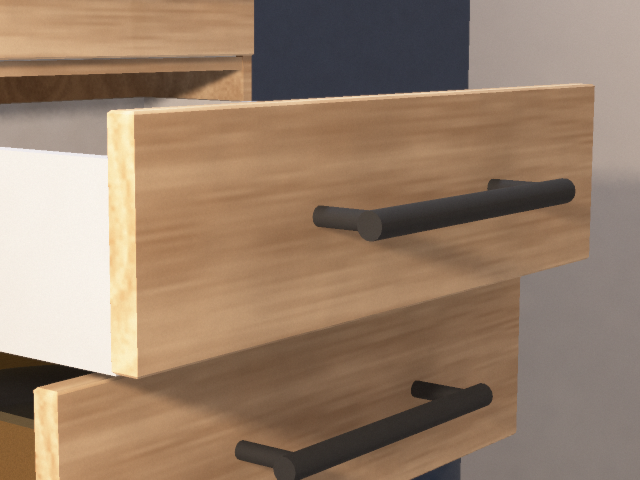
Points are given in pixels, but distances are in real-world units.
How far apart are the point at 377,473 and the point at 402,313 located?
0.239 feet

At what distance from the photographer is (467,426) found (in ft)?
2.287

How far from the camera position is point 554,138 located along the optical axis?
2.166 feet

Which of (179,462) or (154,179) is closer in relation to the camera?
(154,179)

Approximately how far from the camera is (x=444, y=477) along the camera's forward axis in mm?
3892

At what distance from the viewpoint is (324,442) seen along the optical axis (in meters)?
0.552

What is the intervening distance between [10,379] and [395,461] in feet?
0.825

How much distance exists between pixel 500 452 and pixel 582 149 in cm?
72.0

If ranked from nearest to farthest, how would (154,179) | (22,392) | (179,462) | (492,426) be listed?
(154,179) < (179,462) < (492,426) < (22,392)

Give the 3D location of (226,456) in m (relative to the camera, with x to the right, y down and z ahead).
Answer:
(-0.037, 0.085, 0.553)

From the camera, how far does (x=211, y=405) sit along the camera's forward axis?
0.543 meters

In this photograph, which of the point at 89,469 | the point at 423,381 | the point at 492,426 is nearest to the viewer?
the point at 89,469

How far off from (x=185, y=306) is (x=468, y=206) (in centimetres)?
12.7

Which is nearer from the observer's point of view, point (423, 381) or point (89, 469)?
point (89, 469)

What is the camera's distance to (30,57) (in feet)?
2.250

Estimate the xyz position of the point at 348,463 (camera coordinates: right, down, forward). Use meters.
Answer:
(0.012, 0.098, 0.619)

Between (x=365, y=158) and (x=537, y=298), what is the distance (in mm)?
760

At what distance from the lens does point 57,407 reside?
480 mm

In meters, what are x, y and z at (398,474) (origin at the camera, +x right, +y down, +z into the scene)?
(0.036, 0.108, 0.652)

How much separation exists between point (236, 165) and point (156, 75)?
0.402m

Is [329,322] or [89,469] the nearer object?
[89,469]

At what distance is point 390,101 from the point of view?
21.73 inches

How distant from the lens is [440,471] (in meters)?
3.945
